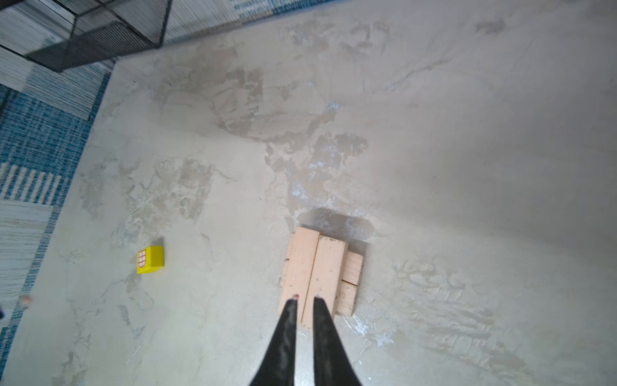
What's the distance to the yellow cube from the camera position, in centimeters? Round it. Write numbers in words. Thirty centimetres.
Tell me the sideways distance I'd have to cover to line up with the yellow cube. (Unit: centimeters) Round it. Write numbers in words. Left by twenty-one centimetres.
